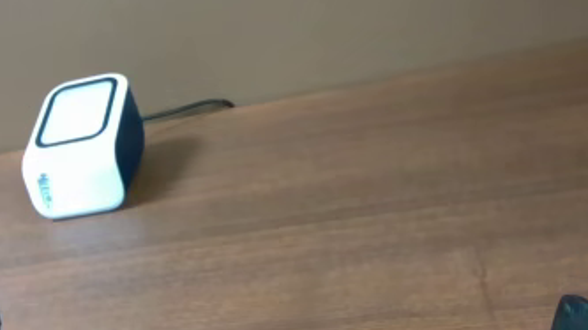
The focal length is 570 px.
the point at (110,196)–the point at (92,295) distance (cm): 10.9
the point at (537,191) depth estimate (cm): 40.8
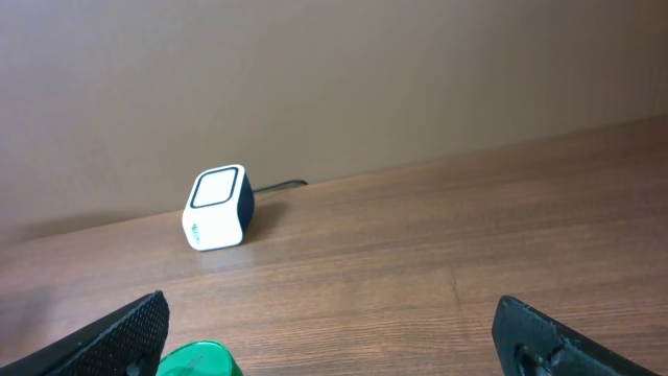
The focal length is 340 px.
the point at (662,230)–the point at (317,106) distance (cm): 47.2
the point at (317,106) depth estimate (cm): 58.7
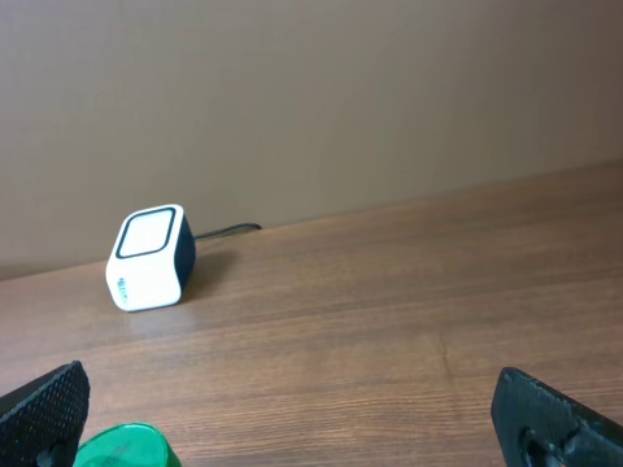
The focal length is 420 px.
the point at (195,343)–the point at (103,206) distance (cm): 33.3
the point at (195,343) depth estimate (cm): 43.0
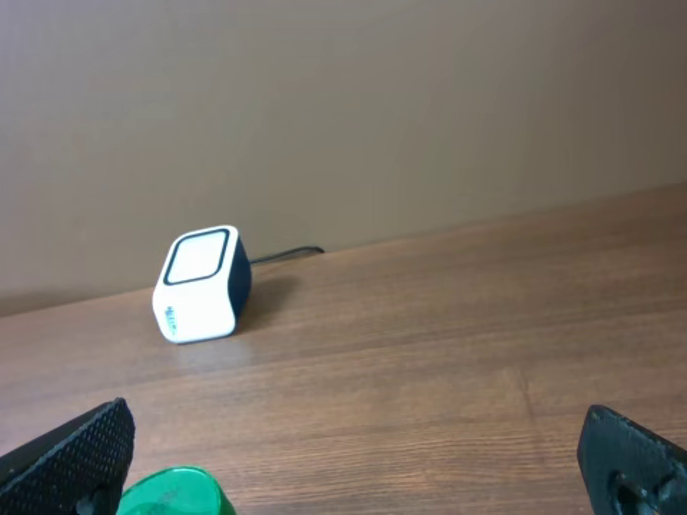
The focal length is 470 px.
the point at (566,218)–the point at (208,378) distance (cm): 45.1
the point at (208,378) depth estimate (cm): 45.3
